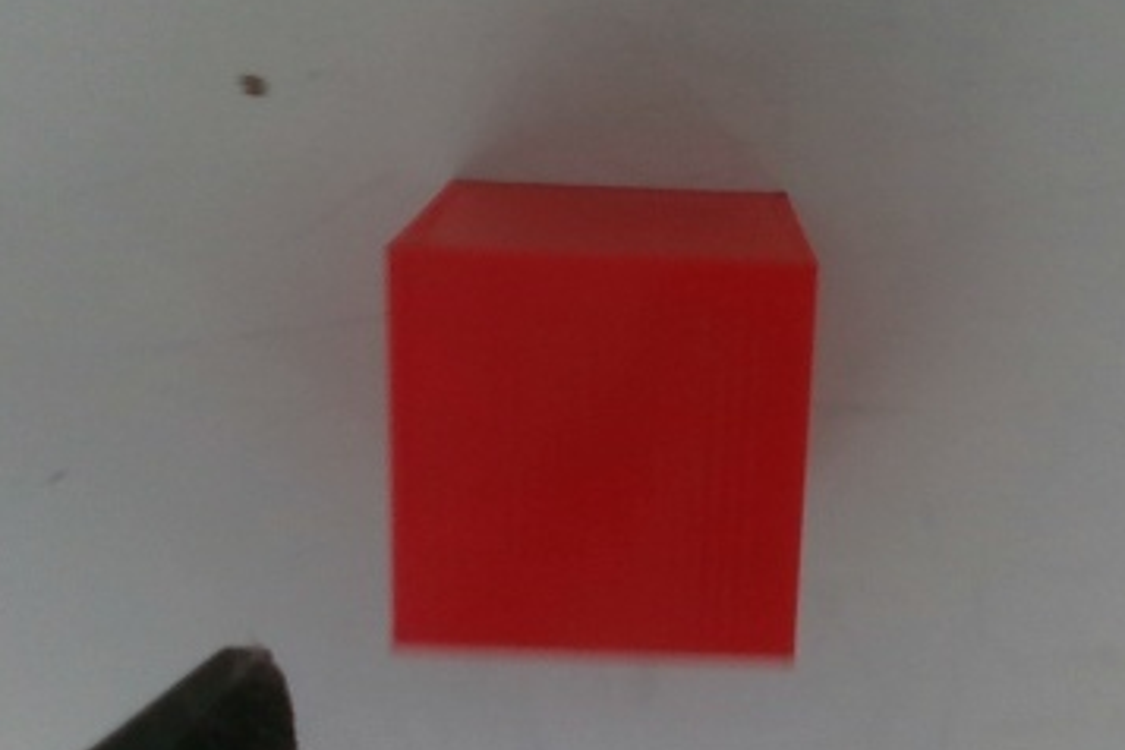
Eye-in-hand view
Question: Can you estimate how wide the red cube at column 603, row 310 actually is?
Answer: 47 millimeters

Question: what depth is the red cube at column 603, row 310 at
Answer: 158 millimeters

